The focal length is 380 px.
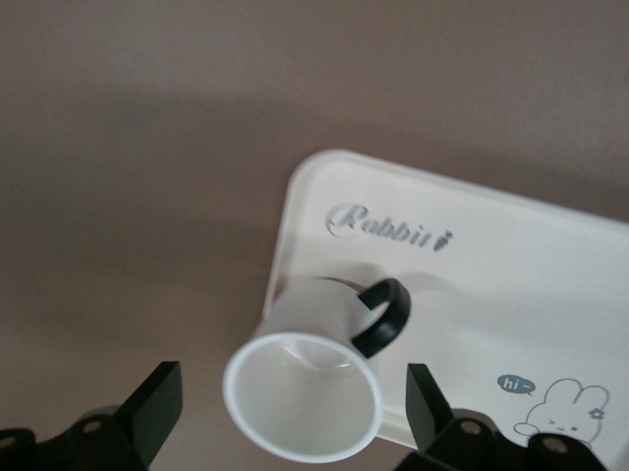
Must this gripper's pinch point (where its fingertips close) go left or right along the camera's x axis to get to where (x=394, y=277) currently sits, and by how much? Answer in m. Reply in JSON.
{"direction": "right", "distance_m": 0.067}

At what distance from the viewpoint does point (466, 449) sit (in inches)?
3.76

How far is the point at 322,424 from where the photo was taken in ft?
0.82

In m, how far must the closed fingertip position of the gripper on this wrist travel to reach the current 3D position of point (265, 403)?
0.10

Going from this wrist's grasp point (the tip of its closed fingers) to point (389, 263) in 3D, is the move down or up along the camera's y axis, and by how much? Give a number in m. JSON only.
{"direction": "up", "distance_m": 0.045}

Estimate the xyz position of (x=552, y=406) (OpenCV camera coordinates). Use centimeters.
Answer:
(18.2, 12.9, 29.2)

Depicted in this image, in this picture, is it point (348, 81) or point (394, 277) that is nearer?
point (348, 81)

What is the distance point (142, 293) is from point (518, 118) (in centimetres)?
31.9

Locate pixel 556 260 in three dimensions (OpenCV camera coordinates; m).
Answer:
(0.162, 0.014, 0.255)

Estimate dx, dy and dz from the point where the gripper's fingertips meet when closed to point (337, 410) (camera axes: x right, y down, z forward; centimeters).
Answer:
(2.4, 5.2, 8.9)

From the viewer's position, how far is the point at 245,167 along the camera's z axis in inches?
10.94

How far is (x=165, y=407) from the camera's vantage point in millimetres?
136

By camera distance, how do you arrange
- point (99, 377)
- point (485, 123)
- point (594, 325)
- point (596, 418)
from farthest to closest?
point (99, 377)
point (596, 418)
point (594, 325)
point (485, 123)

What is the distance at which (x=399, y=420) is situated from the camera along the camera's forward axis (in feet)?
1.05

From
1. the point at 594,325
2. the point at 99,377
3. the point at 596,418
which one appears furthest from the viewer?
the point at 99,377

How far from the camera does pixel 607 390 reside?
0.28 meters

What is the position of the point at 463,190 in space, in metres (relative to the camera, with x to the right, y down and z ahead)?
(0.097, -0.032, 0.252)

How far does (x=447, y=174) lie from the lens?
0.831 feet

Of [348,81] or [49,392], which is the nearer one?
[348,81]

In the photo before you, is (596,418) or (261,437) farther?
(596,418)

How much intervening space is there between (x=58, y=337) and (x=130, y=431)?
0.32 metres

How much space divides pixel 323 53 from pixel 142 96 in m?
0.14

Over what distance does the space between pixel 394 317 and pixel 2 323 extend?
39.0 centimetres

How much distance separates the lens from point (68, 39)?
0.27 metres

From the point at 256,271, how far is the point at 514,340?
202mm

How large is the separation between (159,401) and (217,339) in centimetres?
20.6

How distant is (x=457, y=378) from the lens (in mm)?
298
